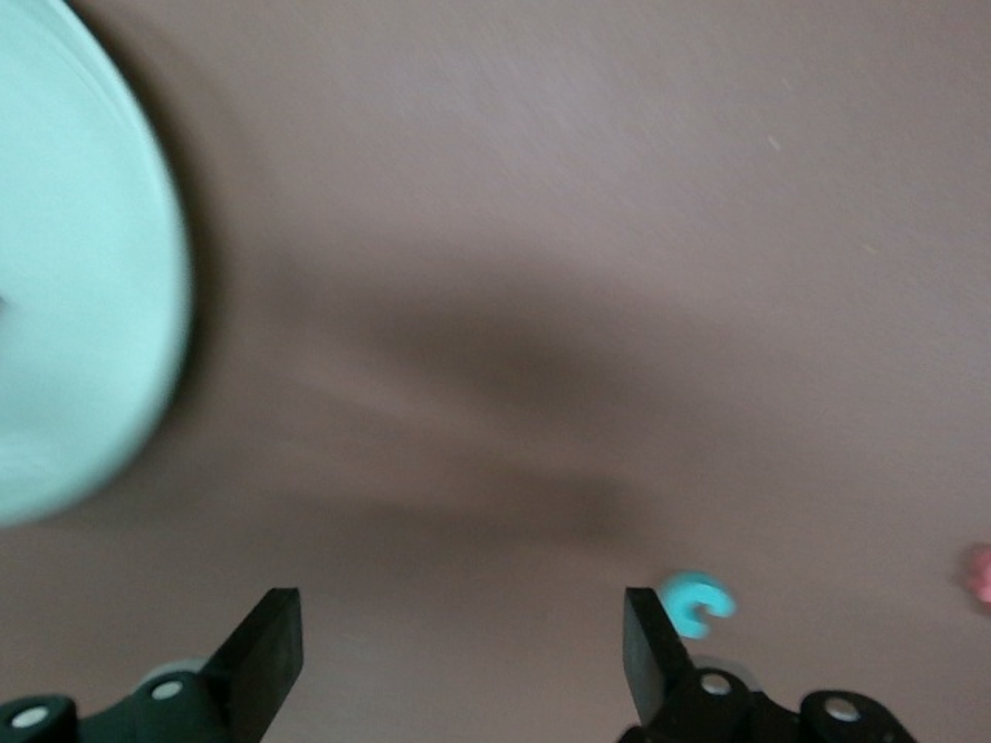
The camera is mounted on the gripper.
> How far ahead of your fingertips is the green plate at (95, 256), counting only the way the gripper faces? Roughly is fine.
5 centimeters
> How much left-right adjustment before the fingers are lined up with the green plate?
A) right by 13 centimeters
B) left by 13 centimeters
B
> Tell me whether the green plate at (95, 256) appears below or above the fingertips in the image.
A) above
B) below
A
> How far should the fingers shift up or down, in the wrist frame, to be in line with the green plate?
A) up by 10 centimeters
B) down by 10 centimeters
A
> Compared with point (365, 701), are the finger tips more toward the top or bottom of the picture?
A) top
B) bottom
A
